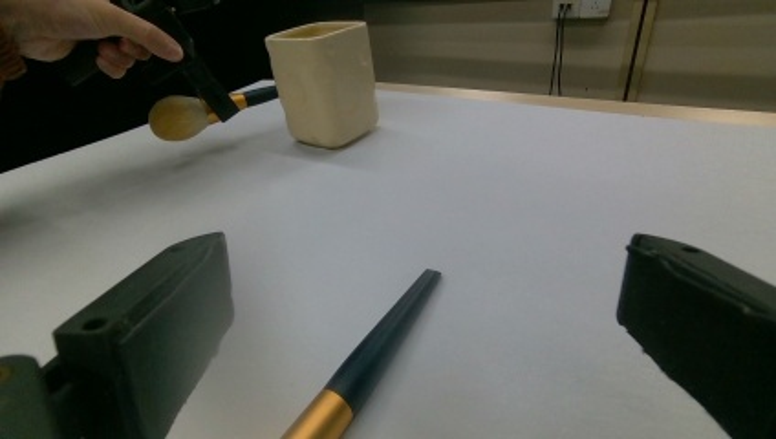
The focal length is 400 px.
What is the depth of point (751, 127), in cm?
34.3
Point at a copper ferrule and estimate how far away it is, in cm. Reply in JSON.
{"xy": [332, 412], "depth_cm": 15.4}
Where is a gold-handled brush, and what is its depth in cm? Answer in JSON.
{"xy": [182, 114], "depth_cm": 38.9}
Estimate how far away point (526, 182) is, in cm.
31.0
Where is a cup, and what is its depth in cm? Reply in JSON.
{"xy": [319, 50], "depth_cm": 34.9}
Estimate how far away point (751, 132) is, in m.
0.334
